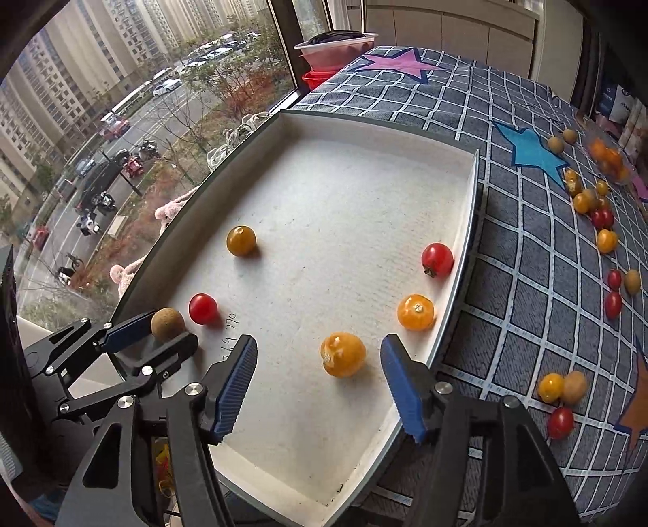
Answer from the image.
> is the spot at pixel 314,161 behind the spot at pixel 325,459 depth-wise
yes
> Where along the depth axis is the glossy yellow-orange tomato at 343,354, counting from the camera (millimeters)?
125 mm
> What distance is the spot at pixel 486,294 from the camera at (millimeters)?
144 mm
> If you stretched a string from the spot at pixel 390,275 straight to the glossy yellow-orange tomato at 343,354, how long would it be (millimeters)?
65 mm
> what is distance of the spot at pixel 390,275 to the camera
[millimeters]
161 mm
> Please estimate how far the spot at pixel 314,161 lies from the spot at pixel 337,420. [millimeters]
219 mm
